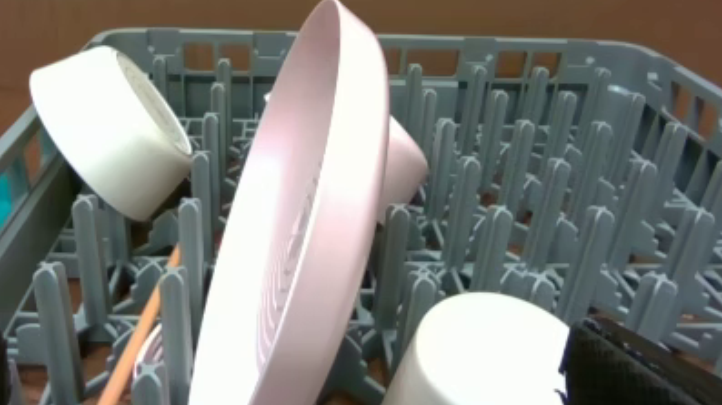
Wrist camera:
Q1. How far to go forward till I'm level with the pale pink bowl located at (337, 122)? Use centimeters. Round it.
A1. Looks like 7 centimeters.

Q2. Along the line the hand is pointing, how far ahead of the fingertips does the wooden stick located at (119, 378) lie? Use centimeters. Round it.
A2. Estimated 12 centimeters.

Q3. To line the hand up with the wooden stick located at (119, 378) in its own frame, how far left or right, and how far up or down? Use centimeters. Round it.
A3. Move the gripper 7 centimeters left and 13 centimeters down.

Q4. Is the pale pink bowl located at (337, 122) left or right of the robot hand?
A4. Going by the photo, right.

